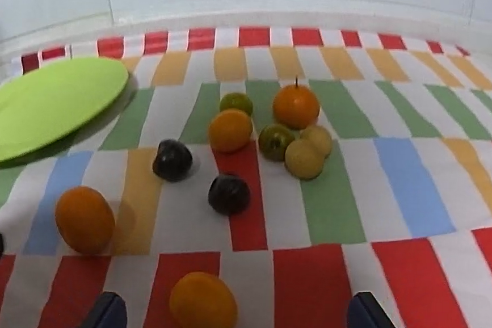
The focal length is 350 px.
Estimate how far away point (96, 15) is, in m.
0.443
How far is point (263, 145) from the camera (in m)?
0.260
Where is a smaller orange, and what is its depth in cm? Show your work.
Location: (232, 125)
Endpoints: (230, 108), (230, 152)
Apparent size = 152 − 108 = 44 px
Actual size ≈ 3.5 cm
Distance from the camera = focal length × actual size / apparent size = 350 × 3.5 / 44 = 27.8 cm
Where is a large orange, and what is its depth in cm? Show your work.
Location: (295, 105)
Endpoints: (275, 96), (318, 117)
Apparent size = √((318 − 275)² + (117 − 96)²) = 48 px
Actual size ≈ 4.0 cm
Distance from the camera = focal length × actual size / apparent size = 350 × 4.0 / 48 = 29.2 cm
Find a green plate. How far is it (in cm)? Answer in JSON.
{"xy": [49, 102], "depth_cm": 36.3}
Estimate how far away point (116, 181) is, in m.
0.259
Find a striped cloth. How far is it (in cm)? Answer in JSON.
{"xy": [450, 202], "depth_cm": 22.9}
